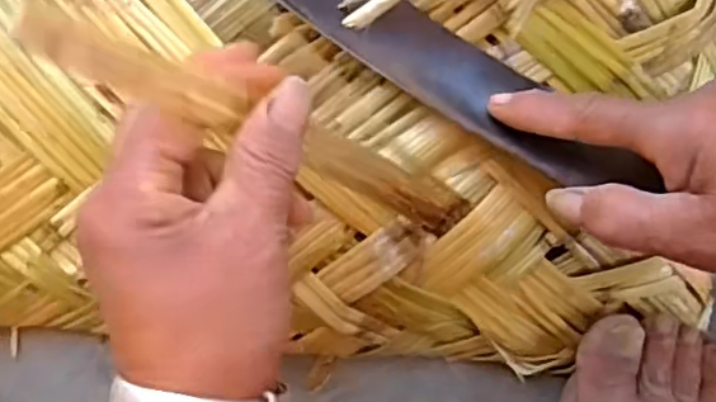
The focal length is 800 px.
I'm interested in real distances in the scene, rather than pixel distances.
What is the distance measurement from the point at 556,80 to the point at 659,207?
0.084m

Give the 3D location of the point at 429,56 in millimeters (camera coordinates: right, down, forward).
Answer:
(32, -64, 348)

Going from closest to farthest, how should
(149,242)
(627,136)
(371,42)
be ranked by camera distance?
(149,242) → (627,136) → (371,42)

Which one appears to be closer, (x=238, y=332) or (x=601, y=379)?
(x=238, y=332)

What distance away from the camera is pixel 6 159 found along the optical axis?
367mm

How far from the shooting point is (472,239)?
360mm

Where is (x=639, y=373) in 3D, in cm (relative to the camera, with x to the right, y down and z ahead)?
(13.6, 8.3, 38.1)

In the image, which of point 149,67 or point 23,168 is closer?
point 149,67

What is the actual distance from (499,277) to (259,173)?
0.151 meters

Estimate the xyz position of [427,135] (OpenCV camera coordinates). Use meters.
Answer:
(0.030, -0.029, 0.348)

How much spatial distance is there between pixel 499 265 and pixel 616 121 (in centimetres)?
9.5

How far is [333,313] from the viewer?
0.374 meters

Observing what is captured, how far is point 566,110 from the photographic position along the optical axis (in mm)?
314

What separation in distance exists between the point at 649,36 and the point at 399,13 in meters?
0.112

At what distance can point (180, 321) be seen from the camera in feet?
0.813

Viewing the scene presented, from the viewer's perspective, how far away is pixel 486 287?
373 millimetres

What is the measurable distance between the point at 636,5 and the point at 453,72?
0.085 m

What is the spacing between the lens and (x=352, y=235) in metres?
0.359

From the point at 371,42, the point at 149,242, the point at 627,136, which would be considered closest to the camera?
the point at 149,242

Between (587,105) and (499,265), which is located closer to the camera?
(587,105)

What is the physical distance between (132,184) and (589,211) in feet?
0.565

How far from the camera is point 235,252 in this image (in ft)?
0.823

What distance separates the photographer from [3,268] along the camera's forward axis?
0.376 meters
